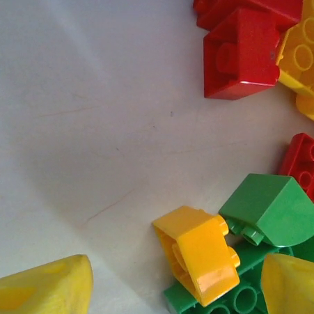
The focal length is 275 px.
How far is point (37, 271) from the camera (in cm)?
7.9
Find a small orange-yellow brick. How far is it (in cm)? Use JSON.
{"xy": [197, 254], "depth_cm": 10.7}
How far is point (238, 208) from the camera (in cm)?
13.3
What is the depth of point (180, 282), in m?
0.129
